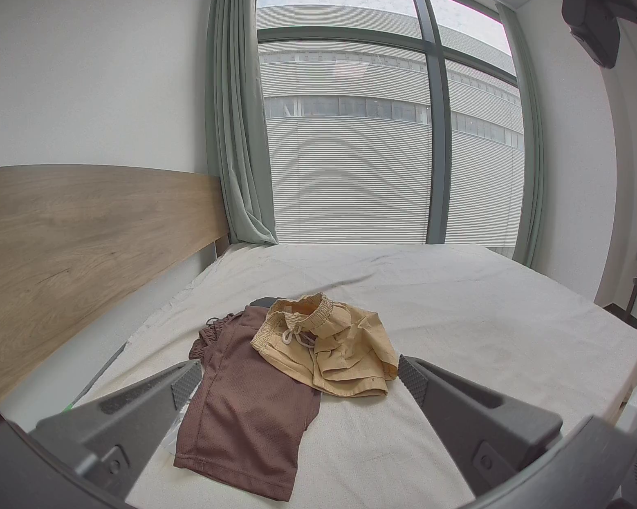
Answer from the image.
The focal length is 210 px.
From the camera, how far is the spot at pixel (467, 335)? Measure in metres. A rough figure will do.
approximately 0.52 m
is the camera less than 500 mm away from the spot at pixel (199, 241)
no
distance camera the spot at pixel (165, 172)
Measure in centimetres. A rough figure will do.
approximately 69 cm
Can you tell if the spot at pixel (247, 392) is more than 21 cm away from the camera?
yes
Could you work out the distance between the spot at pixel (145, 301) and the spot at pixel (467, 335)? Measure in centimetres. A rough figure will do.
approximately 106 cm
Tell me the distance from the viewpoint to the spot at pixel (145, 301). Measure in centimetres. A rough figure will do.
approximately 60 cm
